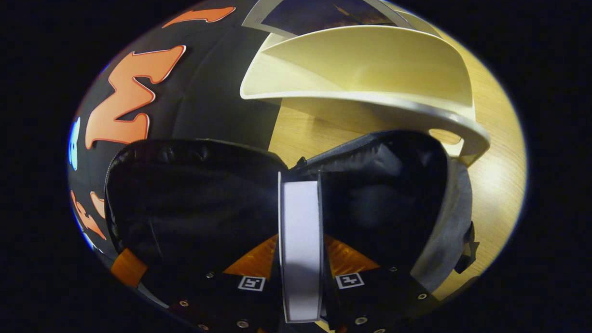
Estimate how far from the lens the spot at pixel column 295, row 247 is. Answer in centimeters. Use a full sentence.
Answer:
The distance from the camera to the spot at pixel column 295, row 247 is 11.0 centimeters.
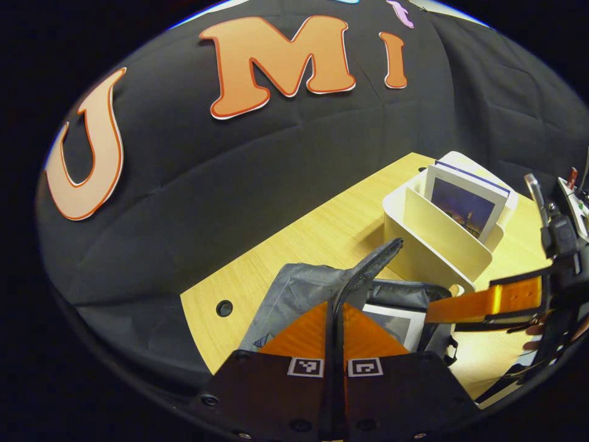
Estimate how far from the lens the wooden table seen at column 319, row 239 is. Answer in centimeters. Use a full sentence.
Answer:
The distance from the camera to the wooden table seen at column 319, row 239 is 55.7 centimeters.
